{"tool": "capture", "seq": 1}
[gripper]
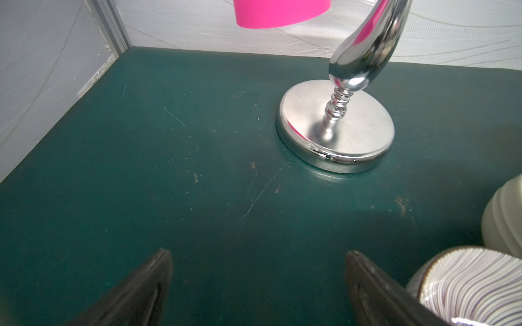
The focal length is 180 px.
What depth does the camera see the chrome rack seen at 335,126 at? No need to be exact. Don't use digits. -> twenty-one centimetres
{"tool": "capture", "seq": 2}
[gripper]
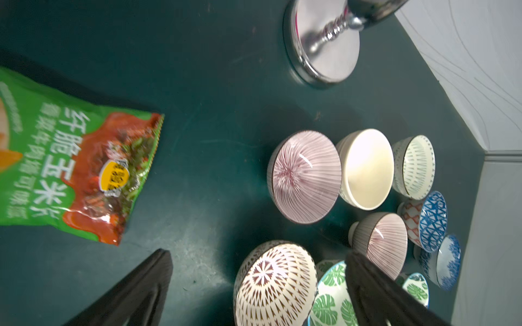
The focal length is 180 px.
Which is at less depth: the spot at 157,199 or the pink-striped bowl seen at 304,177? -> the spot at 157,199
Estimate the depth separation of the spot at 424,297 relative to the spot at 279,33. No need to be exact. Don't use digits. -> nine centimetres
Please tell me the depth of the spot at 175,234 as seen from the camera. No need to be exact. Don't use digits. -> twenty-two centimetres
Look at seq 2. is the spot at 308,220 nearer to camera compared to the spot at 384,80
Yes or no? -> yes
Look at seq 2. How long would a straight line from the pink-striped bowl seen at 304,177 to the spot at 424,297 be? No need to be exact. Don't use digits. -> thirty-five centimetres
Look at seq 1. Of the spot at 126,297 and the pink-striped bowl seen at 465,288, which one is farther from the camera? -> the pink-striped bowl seen at 465,288
